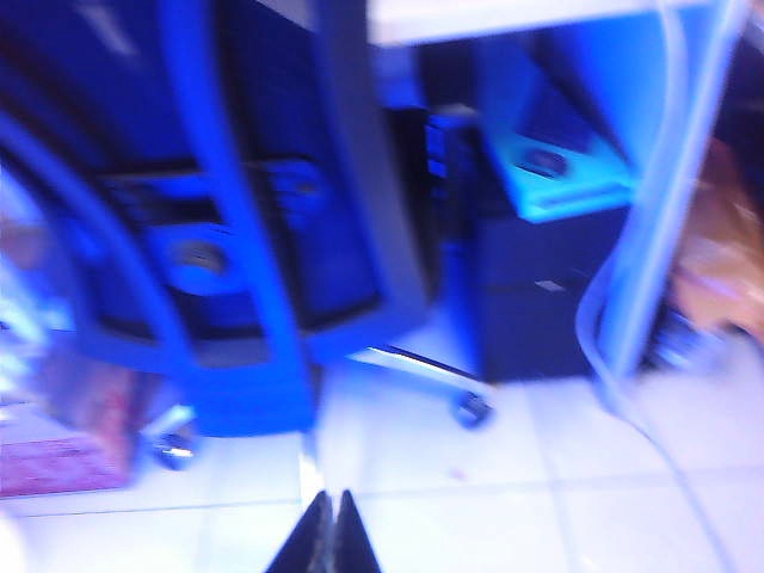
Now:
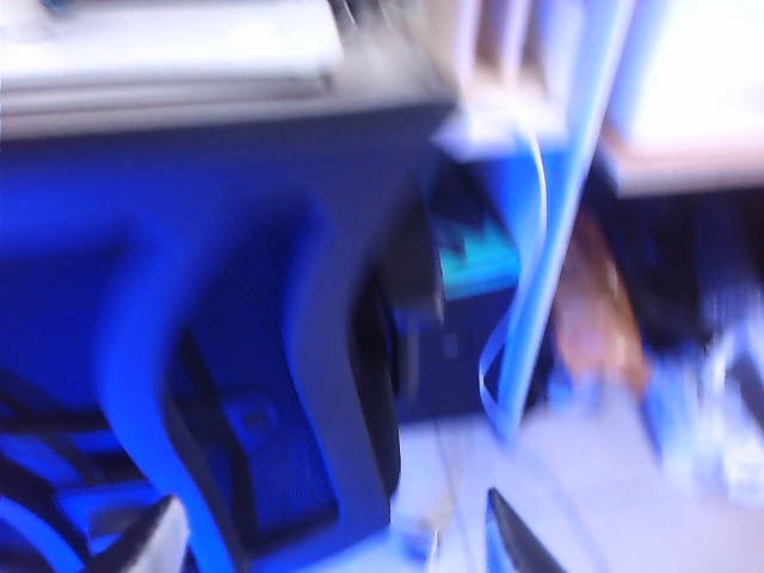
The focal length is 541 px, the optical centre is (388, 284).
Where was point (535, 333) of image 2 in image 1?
[652, 273]
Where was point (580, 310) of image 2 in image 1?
[708, 252]
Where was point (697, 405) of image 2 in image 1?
out of view
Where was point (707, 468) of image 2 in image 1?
out of view
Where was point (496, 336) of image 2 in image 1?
[603, 278]
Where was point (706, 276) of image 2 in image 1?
out of view
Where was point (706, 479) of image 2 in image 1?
out of view
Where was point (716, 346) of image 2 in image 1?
out of view
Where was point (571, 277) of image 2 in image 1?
[697, 215]
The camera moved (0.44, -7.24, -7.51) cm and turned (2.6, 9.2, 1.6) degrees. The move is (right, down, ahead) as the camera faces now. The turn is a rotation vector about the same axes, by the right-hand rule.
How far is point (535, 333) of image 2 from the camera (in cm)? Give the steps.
Match in image 1: (652, 273)
Lens distortion: small
Corrected for the turn = (652, 273) rotated by (-2.6, -9.2, -1.6) degrees = (551, 292)
Disparity in y = 292 - 333 = -41 px
Pixels from centre = 292 - 284 = 8 px
Depth = (focal length * move down - pixels from centre * move ahead) / disparity = (541 * (-7.24) - 8 * (-7.51)) / (-41) = (-3916.84 - (-60.08)) / (-41) = -3856.76 / (-41) = 94.1 cm
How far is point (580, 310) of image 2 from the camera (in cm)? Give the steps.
Match in image 1: (708, 252)
Lens distortion: small
Corrected for the turn = (708, 252) rotated by (-2.6, -9.2, -1.6) degrees = (599, 271)
Disparity in y = 271 - 310 = -39 px
Pixels from centre = 271 - 284 = -13 px
Depth = (focal length * move down - pixels from centre * move ahead) / disparity = (541 * (-7.24) - (-13) * (-7.51)) / (-39) = (-3916.84 - 97.63) / (-39) = -4014.47 / (-39) = 102.9 cm
